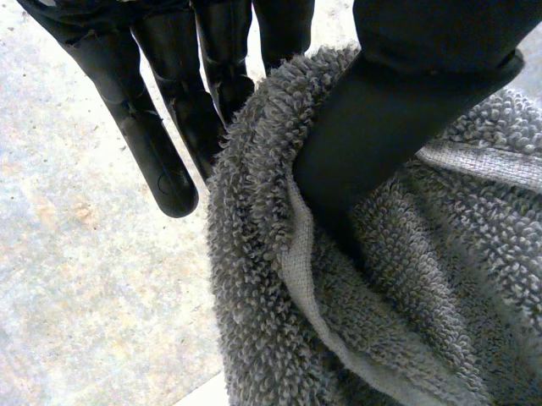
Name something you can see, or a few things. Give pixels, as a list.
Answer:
- towel (339, 321)

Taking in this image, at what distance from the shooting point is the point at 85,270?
23.82 inches

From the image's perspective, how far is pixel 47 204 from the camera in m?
0.589

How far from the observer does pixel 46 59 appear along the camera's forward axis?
594mm

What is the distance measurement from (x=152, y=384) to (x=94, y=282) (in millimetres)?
226

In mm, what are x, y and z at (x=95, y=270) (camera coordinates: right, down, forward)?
(-326, 119, 610)

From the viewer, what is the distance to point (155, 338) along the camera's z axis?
2.100 feet

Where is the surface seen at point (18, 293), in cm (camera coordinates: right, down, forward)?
(-43.9, 15.1, 57.0)

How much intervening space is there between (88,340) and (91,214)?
23.1cm

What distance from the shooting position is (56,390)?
0.583 metres

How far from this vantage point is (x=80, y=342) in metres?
0.598

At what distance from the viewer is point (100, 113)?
622 millimetres

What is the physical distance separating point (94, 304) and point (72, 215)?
0.552 ft

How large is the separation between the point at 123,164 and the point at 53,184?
12.3cm

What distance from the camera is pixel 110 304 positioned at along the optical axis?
61.7cm
